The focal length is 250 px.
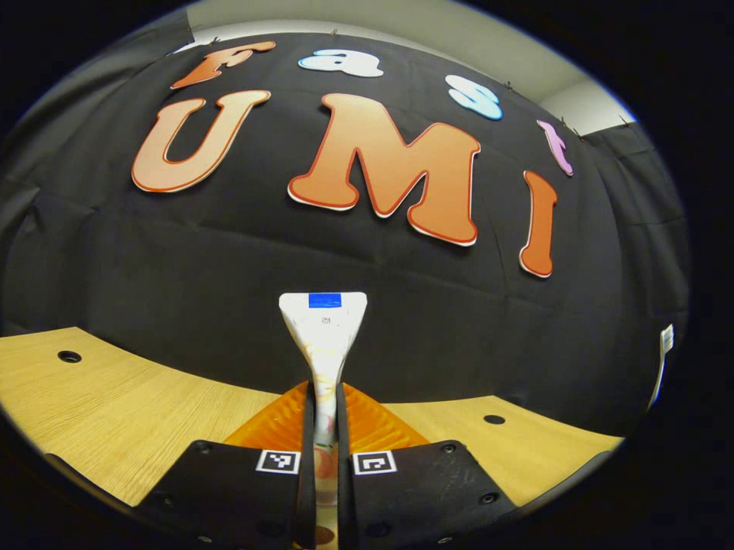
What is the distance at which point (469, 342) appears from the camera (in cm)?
49.7

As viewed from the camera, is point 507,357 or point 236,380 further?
point 507,357

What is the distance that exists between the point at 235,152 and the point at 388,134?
31.7 cm

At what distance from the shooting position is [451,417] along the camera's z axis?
0.455 meters

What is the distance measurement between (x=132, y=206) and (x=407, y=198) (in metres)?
0.581

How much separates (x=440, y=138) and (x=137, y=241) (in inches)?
28.08

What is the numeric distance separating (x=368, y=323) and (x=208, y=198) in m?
0.404

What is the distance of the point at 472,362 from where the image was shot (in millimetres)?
504

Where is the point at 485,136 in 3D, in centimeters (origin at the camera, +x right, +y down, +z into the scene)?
(35.0, -42.6, 51.6)

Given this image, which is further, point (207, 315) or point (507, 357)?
point (507, 357)

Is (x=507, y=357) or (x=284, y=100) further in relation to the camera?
(x=507, y=357)

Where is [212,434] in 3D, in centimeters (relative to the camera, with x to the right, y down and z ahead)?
(-20.7, 26.6, 22.8)

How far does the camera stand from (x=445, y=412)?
1.563 feet

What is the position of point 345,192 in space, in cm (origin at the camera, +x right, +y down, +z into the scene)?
(-3.3, -17.0, 41.7)

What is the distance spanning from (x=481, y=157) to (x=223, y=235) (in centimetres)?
62.1

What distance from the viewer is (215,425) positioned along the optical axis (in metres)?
0.251

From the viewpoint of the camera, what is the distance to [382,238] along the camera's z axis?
0.441 meters

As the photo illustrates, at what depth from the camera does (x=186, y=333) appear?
1.192 feet

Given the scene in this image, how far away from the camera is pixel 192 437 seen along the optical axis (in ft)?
0.649

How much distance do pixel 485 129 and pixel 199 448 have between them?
82.1cm

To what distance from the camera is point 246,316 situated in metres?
0.393
